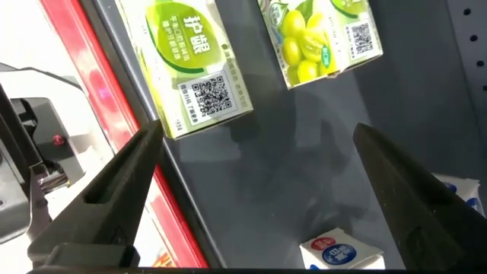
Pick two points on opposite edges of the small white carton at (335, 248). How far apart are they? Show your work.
Actual span ≈ 5.2 cm
Endpoints: (300, 248), (377, 248)
Span in pixels = 377 - 300 = 77 px
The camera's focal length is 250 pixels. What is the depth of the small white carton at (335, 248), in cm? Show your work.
Distance from the camera = focal length × actual span / span in pixels = 250 × 5.2 / 77 = 16.9 cm
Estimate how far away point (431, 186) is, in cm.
8.2
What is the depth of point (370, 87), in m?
0.207
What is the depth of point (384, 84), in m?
0.212
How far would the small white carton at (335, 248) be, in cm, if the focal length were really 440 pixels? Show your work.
Distance from the camera = focal length × actual span / span in pixels = 440 × 5.2 / 77 = 29.7 cm
